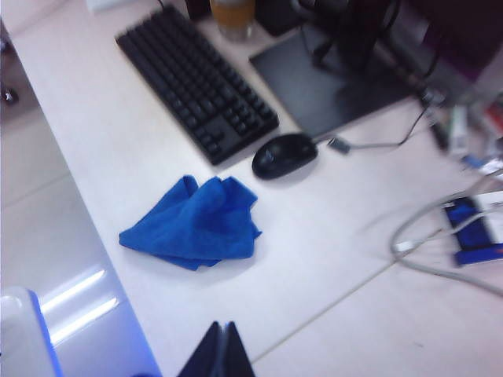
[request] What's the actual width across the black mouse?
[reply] 2.4 inches
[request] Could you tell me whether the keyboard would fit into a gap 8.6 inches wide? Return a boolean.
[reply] true
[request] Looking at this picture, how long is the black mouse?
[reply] 4.3 inches
